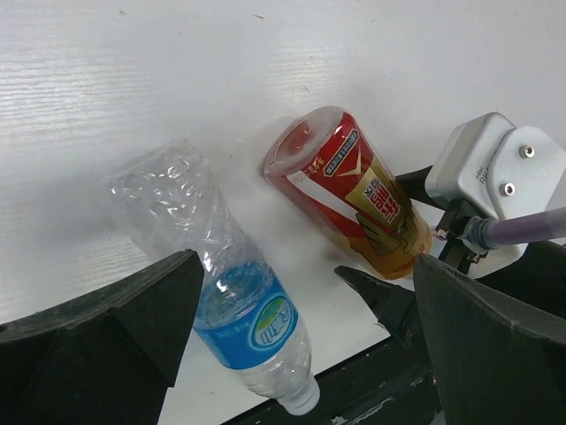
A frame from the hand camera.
To center the gripper on the blue label, go left or right?
[A] left [B] right
Answer: A
What about the red-gold bottle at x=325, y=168, within 200 mm of the jaw tips?
[A] Yes [B] No
Answer: A
